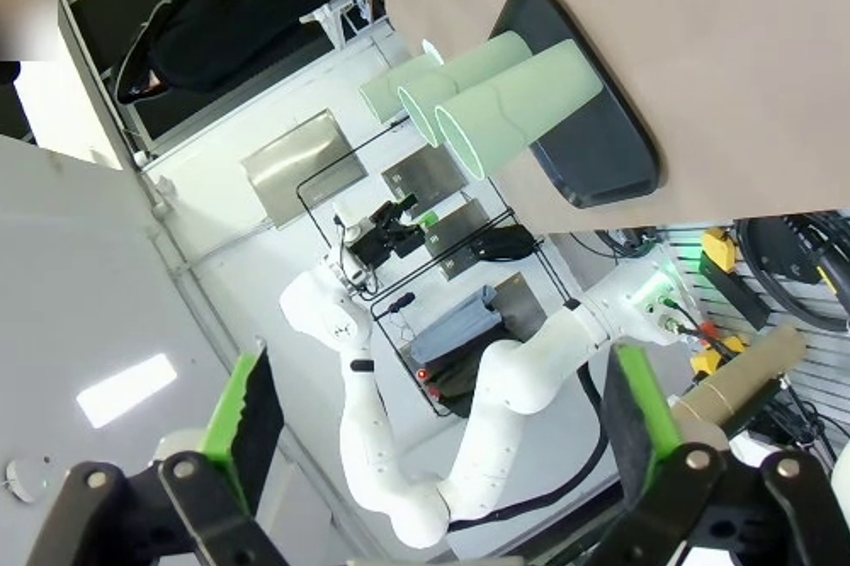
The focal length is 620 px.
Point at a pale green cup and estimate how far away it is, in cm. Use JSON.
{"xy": [490, 123], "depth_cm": 56.6}
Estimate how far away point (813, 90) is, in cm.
33.8
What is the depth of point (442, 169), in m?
4.55
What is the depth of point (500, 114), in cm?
56.8
